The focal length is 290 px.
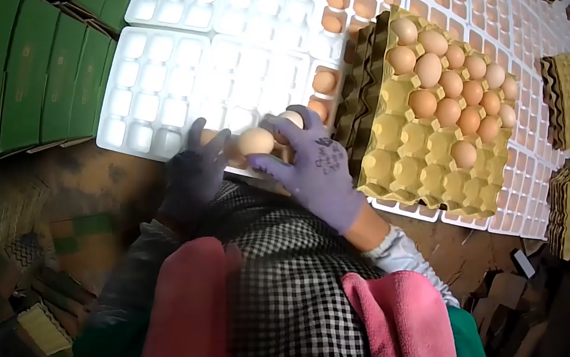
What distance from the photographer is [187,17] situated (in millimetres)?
460

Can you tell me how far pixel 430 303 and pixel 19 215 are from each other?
5.275ft

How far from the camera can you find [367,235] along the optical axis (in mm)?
326

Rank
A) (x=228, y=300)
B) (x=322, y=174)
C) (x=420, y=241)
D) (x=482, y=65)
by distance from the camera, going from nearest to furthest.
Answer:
(x=228, y=300)
(x=322, y=174)
(x=482, y=65)
(x=420, y=241)

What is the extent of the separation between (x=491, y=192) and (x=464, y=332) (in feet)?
0.94

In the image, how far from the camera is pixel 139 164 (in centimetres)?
124.8

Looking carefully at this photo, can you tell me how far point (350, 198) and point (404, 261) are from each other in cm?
10.7

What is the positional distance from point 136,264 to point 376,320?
30.2 centimetres

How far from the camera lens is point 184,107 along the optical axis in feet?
1.63

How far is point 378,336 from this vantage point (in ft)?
0.67

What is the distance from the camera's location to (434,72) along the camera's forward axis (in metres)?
0.35

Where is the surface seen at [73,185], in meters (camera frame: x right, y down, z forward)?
(-1.132, 0.052, 1.260)

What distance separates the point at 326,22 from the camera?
1.691 feet

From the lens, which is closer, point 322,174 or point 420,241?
point 322,174

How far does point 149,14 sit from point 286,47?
0.941 feet

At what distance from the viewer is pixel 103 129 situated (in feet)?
1.55

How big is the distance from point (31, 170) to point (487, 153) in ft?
6.10

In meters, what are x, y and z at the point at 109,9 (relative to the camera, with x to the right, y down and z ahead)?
(-0.301, -0.289, 0.370)

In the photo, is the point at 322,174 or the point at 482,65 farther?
the point at 482,65

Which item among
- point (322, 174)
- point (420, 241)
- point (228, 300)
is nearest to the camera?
point (228, 300)

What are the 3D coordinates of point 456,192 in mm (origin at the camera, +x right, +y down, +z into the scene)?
(282, 26, 415)

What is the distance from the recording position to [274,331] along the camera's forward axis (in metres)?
0.23
